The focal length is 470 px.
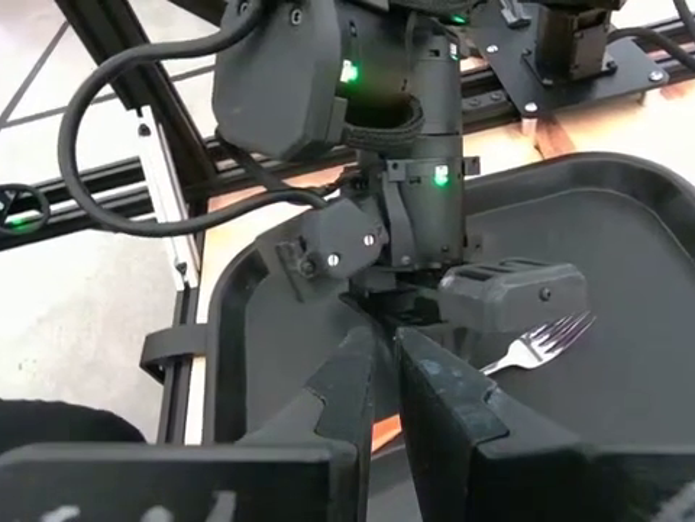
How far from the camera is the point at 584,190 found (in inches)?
14.61

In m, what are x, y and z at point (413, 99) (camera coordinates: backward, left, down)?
(-0.209, -0.029, -0.072)

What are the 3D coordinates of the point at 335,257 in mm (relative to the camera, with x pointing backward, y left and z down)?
(-203, 5, -2)

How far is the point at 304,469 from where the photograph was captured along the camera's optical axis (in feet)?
0.112

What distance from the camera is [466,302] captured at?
18.0 cm

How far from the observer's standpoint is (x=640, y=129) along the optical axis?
39.9 centimetres

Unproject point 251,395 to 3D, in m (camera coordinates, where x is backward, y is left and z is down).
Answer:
(-0.322, 0.067, 0.093)

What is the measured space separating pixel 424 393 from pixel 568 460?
0.042 metres

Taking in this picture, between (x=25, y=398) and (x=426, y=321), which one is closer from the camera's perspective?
(x=426, y=321)

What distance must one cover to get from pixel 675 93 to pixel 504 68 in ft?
0.496

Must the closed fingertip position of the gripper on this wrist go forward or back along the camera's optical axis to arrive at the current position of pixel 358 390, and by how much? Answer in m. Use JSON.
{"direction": "back", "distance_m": 0.037}

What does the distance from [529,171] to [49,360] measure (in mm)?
1615

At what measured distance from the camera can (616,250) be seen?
0.332 metres

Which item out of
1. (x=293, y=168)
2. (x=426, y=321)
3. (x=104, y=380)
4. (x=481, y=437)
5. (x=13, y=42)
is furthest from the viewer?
(x=13, y=42)

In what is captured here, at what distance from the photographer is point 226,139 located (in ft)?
0.661

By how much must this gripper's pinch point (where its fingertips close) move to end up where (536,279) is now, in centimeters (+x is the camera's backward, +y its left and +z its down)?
(-6.7, -6.2, -1.2)

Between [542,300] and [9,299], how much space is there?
203.0 centimetres

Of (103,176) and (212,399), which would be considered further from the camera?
(103,176)

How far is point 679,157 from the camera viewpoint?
37.3cm

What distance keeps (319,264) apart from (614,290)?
0.223 meters

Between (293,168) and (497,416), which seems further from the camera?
(293,168)

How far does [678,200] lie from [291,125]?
0.990 ft

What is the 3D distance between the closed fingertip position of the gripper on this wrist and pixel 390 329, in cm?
16.7

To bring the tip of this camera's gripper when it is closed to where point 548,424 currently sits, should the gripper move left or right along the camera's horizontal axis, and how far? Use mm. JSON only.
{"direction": "right", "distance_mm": 18}

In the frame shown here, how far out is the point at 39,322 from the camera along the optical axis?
5.235 feet

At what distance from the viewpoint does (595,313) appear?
30.7 centimetres

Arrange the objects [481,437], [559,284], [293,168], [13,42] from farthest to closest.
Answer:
[13,42] → [293,168] → [559,284] → [481,437]
